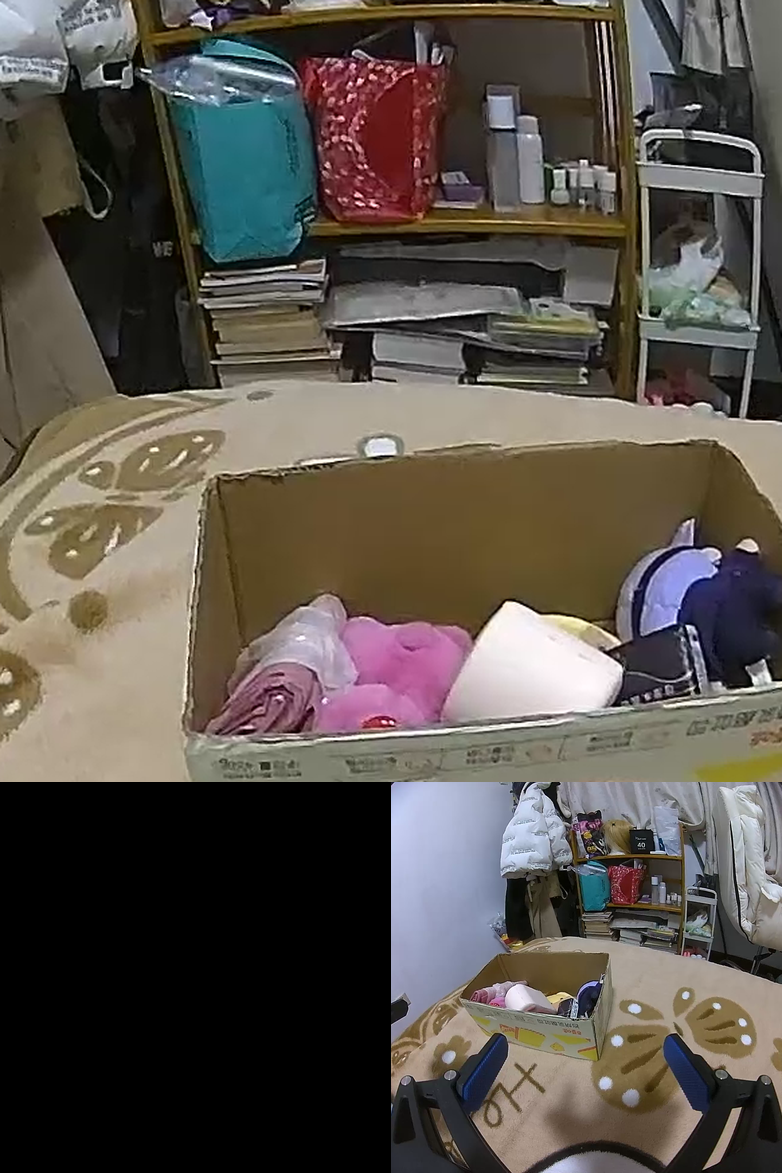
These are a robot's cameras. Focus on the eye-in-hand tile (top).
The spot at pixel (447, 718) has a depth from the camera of 27.2 centimetres.
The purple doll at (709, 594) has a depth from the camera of 32.2 centimetres.
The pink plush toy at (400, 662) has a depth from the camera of 30.5 centimetres.
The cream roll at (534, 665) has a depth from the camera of 26.2 centimetres.
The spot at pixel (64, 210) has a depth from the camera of 117.4 centimetres.
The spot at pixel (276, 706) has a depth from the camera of 25.5 centimetres.
